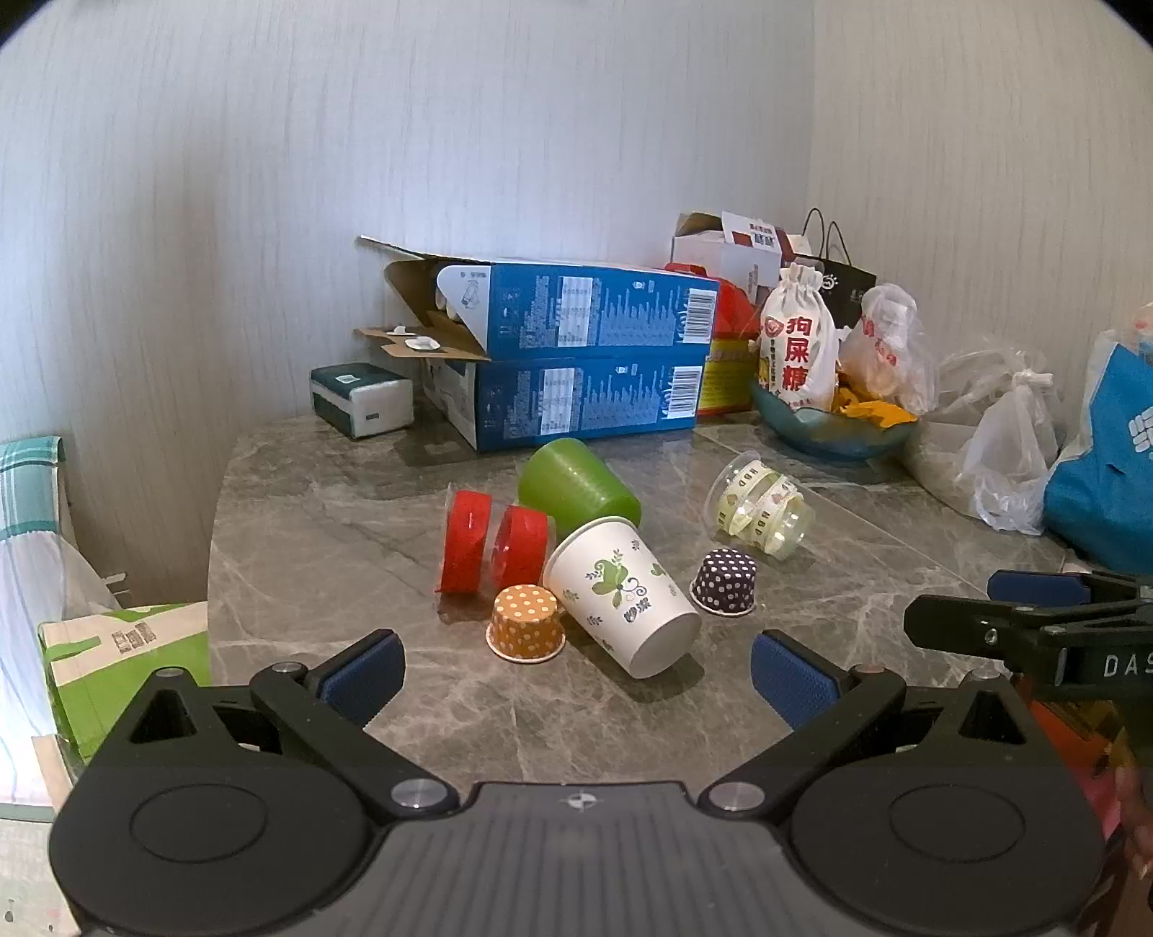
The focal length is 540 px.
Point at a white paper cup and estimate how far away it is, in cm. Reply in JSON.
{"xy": [602, 574], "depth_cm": 29.8}
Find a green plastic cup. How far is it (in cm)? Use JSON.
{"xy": [566, 483], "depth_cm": 39.9}
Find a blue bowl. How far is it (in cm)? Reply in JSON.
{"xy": [822, 434], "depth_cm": 60.1}
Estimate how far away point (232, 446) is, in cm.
63.6
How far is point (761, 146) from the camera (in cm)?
86.8
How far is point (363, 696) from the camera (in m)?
0.109
